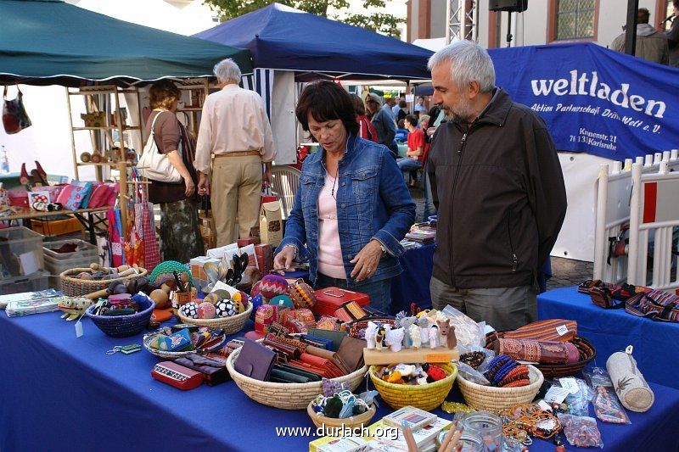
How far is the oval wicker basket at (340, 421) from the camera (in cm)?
145.7
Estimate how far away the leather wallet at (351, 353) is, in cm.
172.1
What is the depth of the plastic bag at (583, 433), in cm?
144.3
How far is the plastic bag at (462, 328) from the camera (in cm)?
189.8
